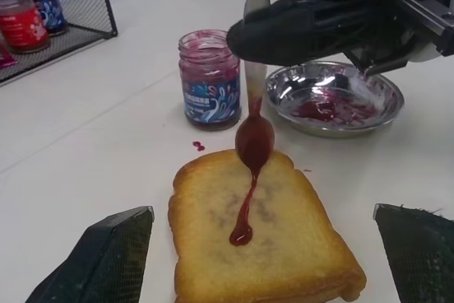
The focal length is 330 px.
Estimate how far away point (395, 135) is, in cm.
31.5
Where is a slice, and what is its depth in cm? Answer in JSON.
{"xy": [296, 263], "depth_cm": 19.2}
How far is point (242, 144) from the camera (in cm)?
21.8
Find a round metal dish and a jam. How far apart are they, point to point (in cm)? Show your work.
Round metal dish: at (292, 86), depth ≈ 36.3 cm
Jam: at (210, 68), depth ≈ 27.9 cm
Difference across the image ≈ 8.5 cm
Depth difference = 36.3 − 27.9 = 8.4 cm
Straight-line distance = √(difference across the image² + depth difference²) = √(8.5² + 8.4²) = 12.0 cm
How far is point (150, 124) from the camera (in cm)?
33.4
